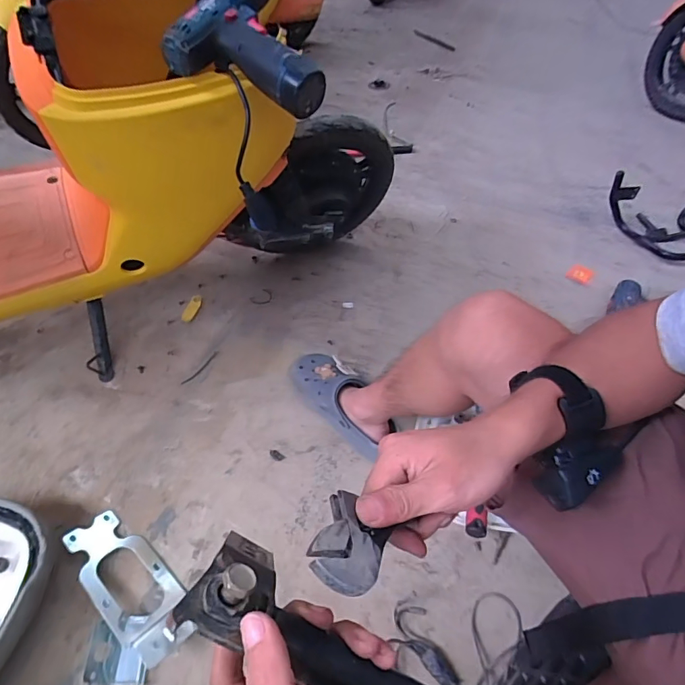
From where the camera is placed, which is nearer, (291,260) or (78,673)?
(78,673)

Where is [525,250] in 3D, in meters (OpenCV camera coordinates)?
(0.489, -0.246, 1.245)

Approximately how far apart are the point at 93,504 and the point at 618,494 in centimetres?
74.7

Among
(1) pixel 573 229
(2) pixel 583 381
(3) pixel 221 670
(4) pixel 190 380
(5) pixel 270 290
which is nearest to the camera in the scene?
(3) pixel 221 670

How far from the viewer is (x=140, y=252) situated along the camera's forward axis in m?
0.780

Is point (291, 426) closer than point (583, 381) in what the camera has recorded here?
No

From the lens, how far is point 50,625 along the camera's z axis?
0.593 m

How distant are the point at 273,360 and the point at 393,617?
1.686 ft

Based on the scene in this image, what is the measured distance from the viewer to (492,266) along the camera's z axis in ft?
3.901

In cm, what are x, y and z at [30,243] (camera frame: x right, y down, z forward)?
(-53.5, -16.9, 74.9)

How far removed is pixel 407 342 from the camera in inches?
39.92

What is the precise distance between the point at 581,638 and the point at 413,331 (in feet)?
2.228

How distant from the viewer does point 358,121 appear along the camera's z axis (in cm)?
87.7

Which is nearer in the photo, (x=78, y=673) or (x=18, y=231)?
(x=78, y=673)

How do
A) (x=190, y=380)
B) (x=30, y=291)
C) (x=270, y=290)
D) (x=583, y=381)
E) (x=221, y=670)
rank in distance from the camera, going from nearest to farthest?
(x=221, y=670)
(x=583, y=381)
(x=30, y=291)
(x=190, y=380)
(x=270, y=290)

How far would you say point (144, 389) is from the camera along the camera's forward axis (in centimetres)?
88.9

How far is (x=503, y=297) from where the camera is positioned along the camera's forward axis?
456 millimetres

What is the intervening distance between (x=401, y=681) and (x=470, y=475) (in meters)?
0.119

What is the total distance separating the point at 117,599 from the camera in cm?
63.5

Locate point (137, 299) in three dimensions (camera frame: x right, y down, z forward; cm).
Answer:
(-48.9, -10.1, 104.6)

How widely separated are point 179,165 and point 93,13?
0.761 ft

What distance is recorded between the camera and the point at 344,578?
22.9 centimetres

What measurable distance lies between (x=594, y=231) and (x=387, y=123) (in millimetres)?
854
